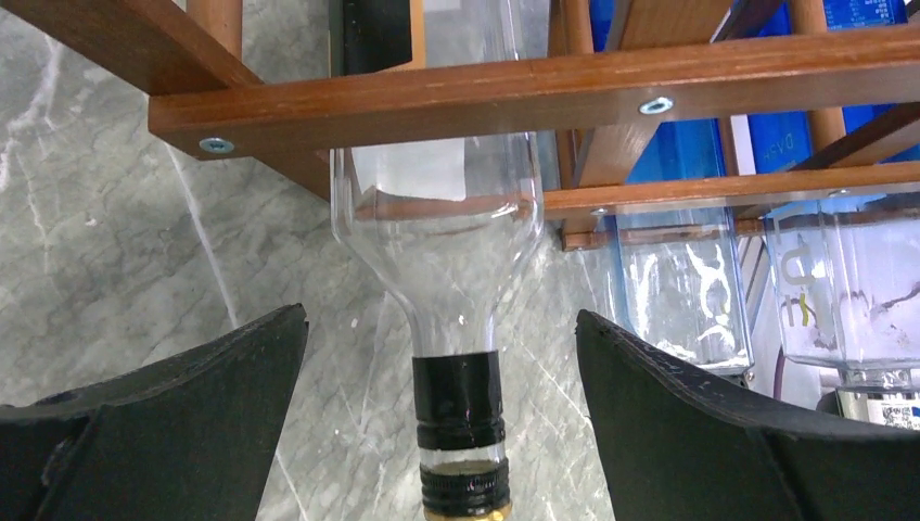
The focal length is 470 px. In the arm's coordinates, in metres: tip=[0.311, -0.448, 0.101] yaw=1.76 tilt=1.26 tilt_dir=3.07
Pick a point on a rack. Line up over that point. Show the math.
Rack: pixel (170, 49)
Going straight down, the gripper lands at: (439, 318)
Error right in the image: about -0.085 m
Error up in the image: about 0.041 m
Image right, in the arm's axes = (cos(yaw), sin(yaw)) = (cos(1.76), sin(1.76)) = (-0.188, 0.982)
Image up, in the arm's axes = (-sin(yaw), cos(yaw)) = (-0.982, -0.188)
Move = error right * image right + error up * image up = -0.085 * (-0.188, 0.982) + 0.041 * (-0.982, -0.188) = (-0.024, -0.091) m
Goal = tip + move = (0.311, -0.448) + (-0.024, -0.091) = (0.287, -0.539) m
Distance to move = sqrt((-0.024)^2 + (-0.091)^2) = 0.094 m
Already lined up (within 0.02 m)? 0.094 >= 0.02, so no
